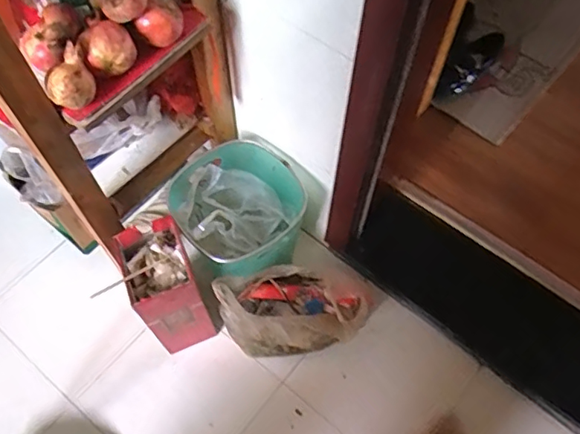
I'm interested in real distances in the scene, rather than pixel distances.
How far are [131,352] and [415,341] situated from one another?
23.46 inches

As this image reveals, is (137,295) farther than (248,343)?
No

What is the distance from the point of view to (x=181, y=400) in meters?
1.10

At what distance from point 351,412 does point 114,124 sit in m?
0.72

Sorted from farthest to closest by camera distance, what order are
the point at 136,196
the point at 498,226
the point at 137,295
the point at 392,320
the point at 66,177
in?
the point at 498,226, the point at 392,320, the point at 136,196, the point at 137,295, the point at 66,177

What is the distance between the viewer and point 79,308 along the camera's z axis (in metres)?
1.26

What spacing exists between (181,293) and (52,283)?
1.667 ft

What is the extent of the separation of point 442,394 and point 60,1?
964 mm

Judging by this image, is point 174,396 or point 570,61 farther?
point 570,61

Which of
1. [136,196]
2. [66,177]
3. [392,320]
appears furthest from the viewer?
[392,320]

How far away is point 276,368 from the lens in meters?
1.12

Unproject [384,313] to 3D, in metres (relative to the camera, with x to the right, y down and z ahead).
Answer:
(0.199, 0.204, 1.140)

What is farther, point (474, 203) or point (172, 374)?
point (474, 203)

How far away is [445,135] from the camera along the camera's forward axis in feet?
4.31

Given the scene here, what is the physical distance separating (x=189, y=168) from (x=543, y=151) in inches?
33.55

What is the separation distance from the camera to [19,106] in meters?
0.63

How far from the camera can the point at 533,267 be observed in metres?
1.19

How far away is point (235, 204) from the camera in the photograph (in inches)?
41.83

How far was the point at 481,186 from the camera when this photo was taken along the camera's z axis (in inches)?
50.47

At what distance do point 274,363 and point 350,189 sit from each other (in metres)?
0.41

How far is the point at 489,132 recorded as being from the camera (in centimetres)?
131.4

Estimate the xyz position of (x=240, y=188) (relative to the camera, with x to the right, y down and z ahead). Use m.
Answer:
(-0.096, -0.055, 1.043)

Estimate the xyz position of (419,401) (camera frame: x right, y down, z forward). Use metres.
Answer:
(0.263, 0.375, 1.094)
